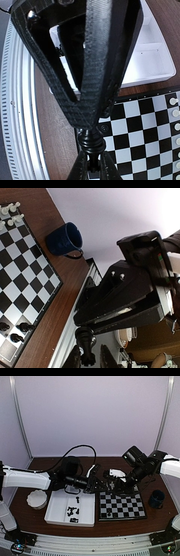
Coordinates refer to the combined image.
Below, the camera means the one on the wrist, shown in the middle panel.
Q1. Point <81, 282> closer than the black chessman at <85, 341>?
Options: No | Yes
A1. No

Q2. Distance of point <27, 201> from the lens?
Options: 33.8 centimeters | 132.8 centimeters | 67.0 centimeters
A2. 33.8 centimeters

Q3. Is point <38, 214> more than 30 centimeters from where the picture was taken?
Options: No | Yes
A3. Yes

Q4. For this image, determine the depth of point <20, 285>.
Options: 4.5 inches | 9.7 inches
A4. 9.7 inches

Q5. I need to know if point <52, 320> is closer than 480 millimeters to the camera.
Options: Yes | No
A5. Yes

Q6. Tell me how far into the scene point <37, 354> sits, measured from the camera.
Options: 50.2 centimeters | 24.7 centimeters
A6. 24.7 centimeters

